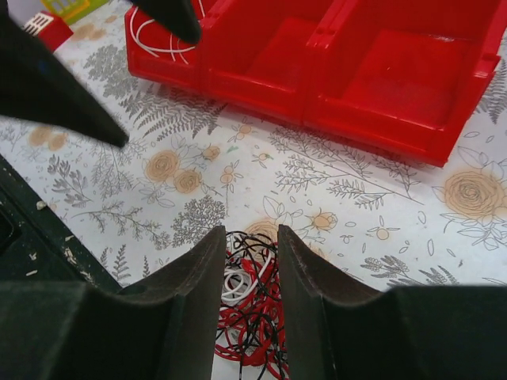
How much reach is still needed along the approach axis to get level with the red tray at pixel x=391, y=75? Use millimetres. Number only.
212
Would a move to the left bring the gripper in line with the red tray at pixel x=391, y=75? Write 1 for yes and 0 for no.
0
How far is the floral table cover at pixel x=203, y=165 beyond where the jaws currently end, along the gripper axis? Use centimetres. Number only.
14.9
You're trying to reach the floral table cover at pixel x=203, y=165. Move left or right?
left
